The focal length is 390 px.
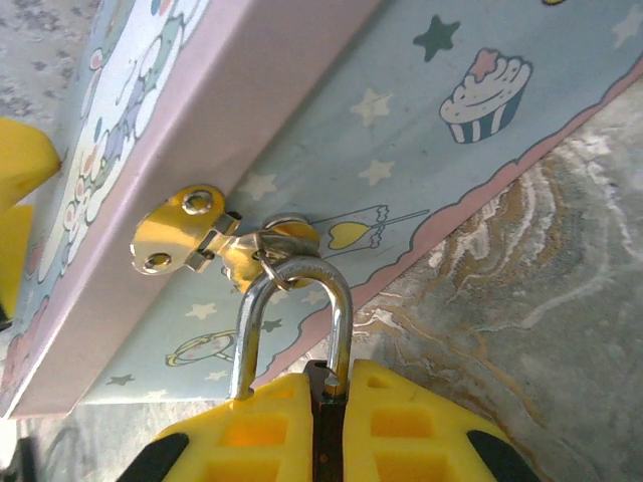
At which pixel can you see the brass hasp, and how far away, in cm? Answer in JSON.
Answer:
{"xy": [186, 230], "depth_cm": 6.9}

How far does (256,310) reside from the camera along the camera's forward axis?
80 mm

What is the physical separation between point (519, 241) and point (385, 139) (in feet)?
0.135

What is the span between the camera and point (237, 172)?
6.5cm

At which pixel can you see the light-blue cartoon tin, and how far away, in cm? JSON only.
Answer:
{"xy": [301, 131], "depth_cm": 6.6}

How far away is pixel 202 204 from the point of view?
2.65 inches

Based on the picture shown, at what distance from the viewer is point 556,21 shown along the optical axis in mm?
66

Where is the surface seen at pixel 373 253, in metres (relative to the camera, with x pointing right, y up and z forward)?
(0.013, -0.003, 0.099)

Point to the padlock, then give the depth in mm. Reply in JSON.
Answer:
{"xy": [341, 310], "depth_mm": 87}

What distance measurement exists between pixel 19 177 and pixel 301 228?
0.095m

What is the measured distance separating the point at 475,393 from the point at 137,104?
0.301 feet

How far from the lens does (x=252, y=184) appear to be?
0.231ft

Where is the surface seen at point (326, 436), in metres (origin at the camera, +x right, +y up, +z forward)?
(0.001, -0.040, 0.080)

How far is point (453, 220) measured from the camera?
0.098 metres

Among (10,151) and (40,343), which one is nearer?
(40,343)

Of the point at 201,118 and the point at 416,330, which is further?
the point at 416,330

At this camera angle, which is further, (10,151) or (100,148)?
(10,151)

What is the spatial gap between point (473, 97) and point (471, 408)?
66 mm

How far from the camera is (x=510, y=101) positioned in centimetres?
7.7

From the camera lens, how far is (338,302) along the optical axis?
0.282 feet
